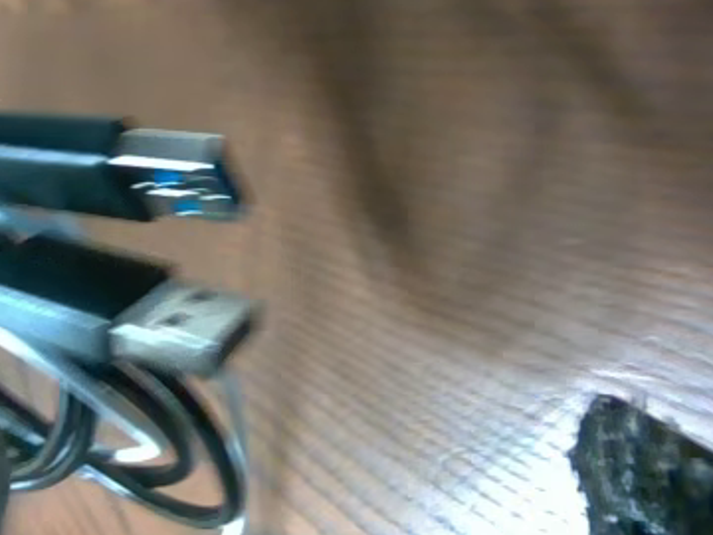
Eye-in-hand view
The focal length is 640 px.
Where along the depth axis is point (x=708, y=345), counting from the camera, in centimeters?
Roughly 14.3 cm from the viewpoint.

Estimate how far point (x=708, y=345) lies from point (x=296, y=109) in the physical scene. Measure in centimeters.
I get 14.6 cm.

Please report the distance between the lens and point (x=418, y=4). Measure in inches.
7.6 in.

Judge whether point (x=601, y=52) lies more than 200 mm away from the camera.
Nope.

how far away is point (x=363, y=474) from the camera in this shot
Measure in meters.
I'd say 0.202 m.

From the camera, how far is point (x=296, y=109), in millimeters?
Depth: 228 mm.

